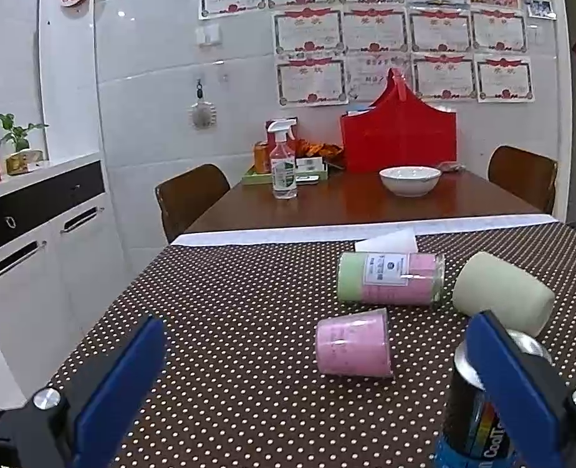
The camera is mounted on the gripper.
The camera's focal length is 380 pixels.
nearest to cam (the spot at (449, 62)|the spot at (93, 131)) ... spot at (449, 62)
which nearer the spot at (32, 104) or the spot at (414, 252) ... spot at (414, 252)
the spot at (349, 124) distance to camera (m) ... 1.30
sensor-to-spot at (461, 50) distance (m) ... 1.32
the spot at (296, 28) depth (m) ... 1.37
